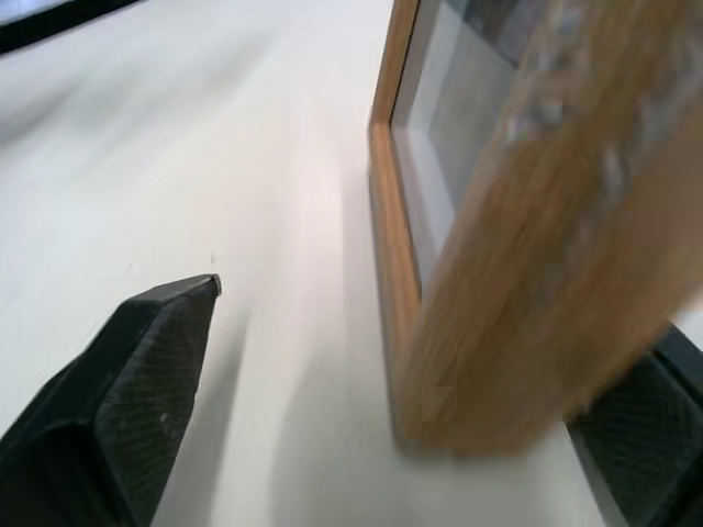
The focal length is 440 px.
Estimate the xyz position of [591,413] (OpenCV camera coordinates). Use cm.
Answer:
(4.1, 2.5, 7.2)

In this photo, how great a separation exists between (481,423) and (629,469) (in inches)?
0.91

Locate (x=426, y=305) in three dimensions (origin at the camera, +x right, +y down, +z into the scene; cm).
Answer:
(1.2, 0.6, 6.5)

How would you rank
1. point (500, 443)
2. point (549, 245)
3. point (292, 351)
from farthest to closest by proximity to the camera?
point (292, 351) → point (500, 443) → point (549, 245)

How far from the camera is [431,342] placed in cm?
6.5

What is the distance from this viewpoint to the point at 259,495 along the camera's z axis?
86mm

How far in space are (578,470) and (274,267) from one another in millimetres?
95

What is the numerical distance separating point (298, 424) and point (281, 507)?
17 millimetres

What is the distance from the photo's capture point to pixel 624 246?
0.047 m

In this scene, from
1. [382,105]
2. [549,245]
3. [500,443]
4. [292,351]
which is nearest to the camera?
[549,245]

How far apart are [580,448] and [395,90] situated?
12.9 cm

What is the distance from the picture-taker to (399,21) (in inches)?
5.88

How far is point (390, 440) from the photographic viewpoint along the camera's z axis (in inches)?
3.60

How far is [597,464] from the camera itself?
7.2 centimetres

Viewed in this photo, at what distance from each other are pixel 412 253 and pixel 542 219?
0.060m

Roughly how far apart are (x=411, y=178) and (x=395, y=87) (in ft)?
0.156

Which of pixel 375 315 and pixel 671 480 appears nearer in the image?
pixel 671 480

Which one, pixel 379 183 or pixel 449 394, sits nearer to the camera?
pixel 449 394

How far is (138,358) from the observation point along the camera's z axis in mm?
62

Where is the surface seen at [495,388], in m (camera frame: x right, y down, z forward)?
(0.022, 0.019, 0.064)

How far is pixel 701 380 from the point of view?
2.32 inches

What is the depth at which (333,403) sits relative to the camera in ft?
0.328

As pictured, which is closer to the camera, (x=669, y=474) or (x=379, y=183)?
(x=669, y=474)
